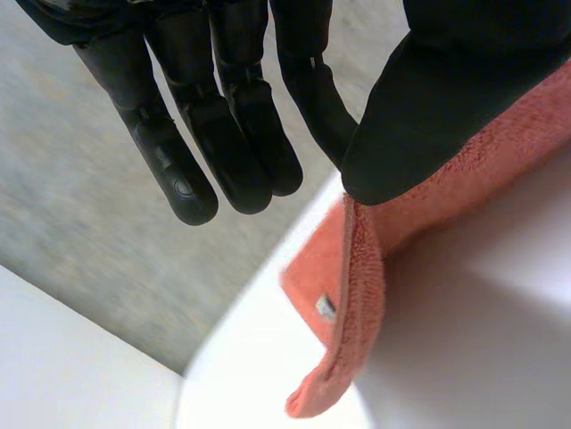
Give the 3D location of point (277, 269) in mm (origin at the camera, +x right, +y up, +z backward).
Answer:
(-13, -79, -535)

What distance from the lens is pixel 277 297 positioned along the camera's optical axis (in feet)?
1.48

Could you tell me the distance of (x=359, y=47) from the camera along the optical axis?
62.2 centimetres

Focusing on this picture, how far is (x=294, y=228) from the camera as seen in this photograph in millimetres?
608

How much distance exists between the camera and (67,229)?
560 millimetres

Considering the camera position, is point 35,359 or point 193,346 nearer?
point 35,359

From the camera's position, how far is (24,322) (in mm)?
469

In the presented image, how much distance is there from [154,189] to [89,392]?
0.996 feet

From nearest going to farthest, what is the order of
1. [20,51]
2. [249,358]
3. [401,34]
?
[249,358], [20,51], [401,34]

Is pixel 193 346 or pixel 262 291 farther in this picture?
pixel 193 346

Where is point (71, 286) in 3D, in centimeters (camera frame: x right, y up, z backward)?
(-35.2, -11.3, -57.1)

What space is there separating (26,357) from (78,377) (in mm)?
67

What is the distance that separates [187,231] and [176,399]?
10.33 inches

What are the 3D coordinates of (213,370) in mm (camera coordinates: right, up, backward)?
(-100, -209, -478)

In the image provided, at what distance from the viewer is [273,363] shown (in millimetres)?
341

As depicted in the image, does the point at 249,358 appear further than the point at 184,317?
No

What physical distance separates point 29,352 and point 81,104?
0.36 m

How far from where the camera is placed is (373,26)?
623 millimetres

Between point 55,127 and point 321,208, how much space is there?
1.425 ft

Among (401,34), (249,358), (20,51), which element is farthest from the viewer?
(401,34)

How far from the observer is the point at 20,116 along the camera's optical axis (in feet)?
1.74

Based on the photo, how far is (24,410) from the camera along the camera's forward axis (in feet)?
1.21

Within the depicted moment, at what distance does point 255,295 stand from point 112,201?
278 millimetres
